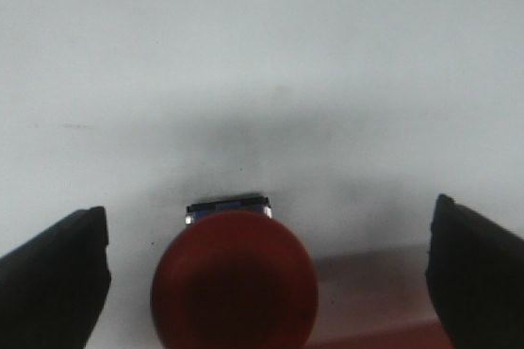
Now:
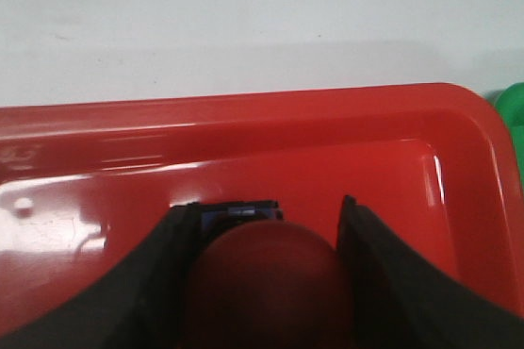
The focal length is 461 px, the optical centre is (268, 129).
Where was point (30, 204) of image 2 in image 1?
out of view
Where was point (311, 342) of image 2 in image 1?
moved
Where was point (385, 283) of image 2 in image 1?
on the gripper
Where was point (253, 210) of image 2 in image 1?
on the gripper
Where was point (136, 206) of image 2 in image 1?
out of view
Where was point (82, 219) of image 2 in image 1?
out of view
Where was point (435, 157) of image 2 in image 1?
out of view
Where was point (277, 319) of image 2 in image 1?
moved
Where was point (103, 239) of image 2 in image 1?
out of view
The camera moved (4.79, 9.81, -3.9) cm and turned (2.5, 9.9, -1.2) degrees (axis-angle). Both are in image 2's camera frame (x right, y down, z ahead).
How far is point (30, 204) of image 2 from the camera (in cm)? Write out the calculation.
In image 1: out of view, so can't triangulate
Estimated depth ≈ 19.8 cm
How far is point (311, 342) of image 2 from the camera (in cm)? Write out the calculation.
In image 1: it moved, so can't triangulate
Estimated depth ≈ 9.2 cm
